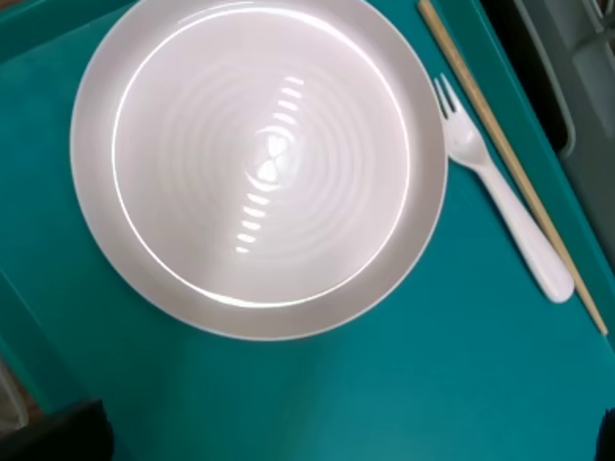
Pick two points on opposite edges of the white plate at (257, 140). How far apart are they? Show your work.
True size ≈ 18.4 cm
Edge pixels: (73, 152), (444, 152)
Size in the image = 444 - 73 = 371 px
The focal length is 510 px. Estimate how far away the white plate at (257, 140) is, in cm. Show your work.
Distance from the camera = focal length · true size / size in the image = 510 · 18.4 / 371 = 25.3 cm
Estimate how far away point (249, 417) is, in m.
0.277
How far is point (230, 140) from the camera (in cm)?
26.4
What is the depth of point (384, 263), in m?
0.280
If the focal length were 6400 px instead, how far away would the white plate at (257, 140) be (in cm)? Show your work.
Distance from the camera = focal length · true size / size in the image = 6400 · 18.4 / 371 = 317.4 cm
